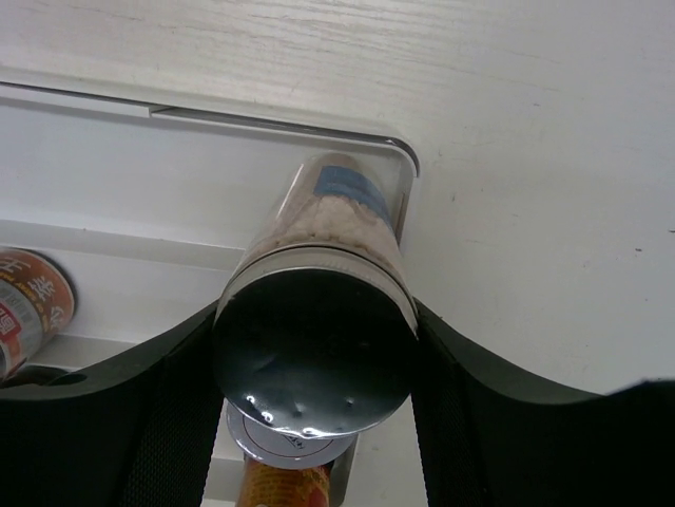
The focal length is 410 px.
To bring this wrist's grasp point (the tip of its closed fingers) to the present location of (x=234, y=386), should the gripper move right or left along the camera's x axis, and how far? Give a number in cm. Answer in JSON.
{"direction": "left", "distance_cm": 2.1}

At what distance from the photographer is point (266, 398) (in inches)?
4.32

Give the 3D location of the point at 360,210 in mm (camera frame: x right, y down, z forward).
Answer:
(8, -18, 150)

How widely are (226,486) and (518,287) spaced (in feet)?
0.86

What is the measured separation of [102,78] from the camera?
0.741 ft

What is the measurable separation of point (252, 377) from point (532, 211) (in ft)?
0.70

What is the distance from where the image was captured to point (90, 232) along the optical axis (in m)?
0.25

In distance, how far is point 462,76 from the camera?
0.738 feet

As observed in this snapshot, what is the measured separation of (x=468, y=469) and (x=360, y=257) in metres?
0.06

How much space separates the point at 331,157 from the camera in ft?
0.75

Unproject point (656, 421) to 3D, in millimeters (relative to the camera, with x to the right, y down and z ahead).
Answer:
(27, 14, 35)

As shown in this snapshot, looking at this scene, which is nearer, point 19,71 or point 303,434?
point 303,434

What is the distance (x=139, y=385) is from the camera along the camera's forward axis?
0.08 metres

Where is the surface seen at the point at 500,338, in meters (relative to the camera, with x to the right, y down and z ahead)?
(0.114, 0.055, 0.288)

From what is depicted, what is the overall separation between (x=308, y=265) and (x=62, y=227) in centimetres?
22.1

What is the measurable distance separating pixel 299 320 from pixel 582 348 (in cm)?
26.6

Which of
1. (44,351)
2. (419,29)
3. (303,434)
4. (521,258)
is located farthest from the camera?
(44,351)

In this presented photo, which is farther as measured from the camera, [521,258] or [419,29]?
[521,258]

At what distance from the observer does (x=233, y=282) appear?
11.2 centimetres

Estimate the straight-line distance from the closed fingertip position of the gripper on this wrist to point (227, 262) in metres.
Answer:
0.13

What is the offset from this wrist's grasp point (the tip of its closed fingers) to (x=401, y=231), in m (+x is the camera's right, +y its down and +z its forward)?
(0.044, -0.033, 0.097)

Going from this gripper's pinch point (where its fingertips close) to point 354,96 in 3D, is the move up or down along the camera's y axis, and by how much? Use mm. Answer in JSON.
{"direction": "up", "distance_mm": 107}

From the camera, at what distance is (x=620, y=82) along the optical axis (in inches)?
8.87

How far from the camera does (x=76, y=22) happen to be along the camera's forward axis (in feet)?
0.71

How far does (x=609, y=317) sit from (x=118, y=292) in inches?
13.07

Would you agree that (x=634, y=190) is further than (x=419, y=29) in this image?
Yes

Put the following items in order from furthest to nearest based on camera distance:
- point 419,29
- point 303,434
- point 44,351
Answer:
point 44,351 > point 419,29 > point 303,434
